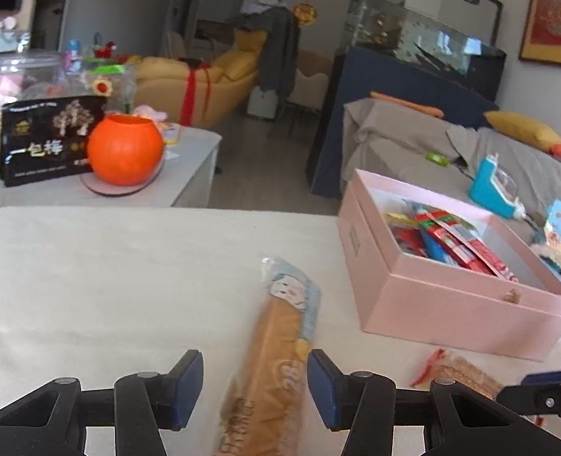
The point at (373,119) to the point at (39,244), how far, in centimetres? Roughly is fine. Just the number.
172
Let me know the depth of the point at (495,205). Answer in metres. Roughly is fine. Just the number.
1.09
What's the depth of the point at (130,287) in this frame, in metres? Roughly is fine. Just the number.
0.24
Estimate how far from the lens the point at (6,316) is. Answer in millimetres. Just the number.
181
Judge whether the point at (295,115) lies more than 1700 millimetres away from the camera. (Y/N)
Y
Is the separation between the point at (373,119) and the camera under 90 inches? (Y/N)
Y
